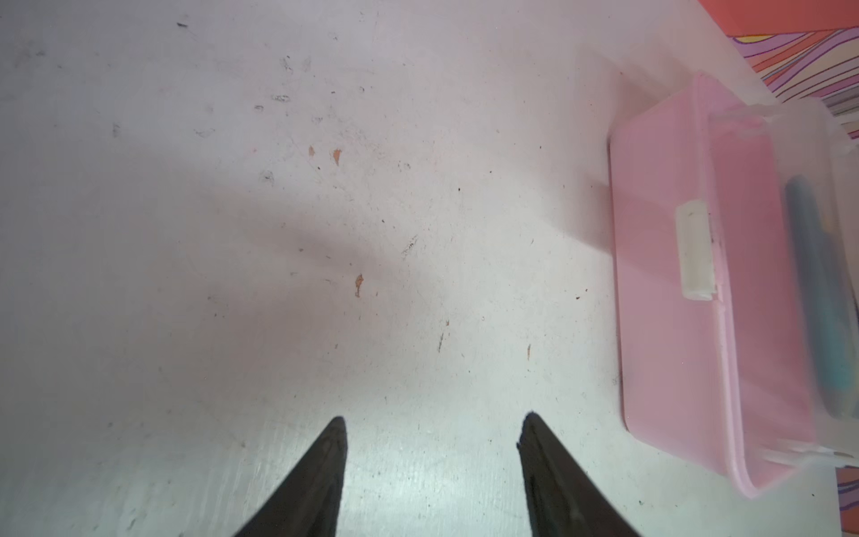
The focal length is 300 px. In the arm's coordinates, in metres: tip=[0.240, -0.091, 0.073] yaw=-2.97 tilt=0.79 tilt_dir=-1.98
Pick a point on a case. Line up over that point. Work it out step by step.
Case: at (673, 302)
Spot straight below the gripper: (366, 393)
Offset right in the picture ~ 0.203 m
Offset up in the picture ~ 0.043 m
Picture right, in the arm's axes = (cos(yaw), sin(yaw)) = (cos(-2.97), sin(-2.97)) = (-0.985, -0.171)
Picture up, in the arm's axes = (-sin(yaw), cos(yaw)) = (0.171, -0.985)
Move = offset right * picture right + offset up * picture up = 0.203 * (-0.985, -0.171) + 0.043 * (0.171, -0.985) = (-0.193, -0.077) m
New position = tip + move = (0.240, -0.091) + (-0.193, -0.077) = (0.047, -0.168) m
Length of the move = sqrt((-0.193)**2 + (-0.077)**2) = 0.208 m
Already lined up (within 0.02 m)? 0.208 >= 0.02, so no
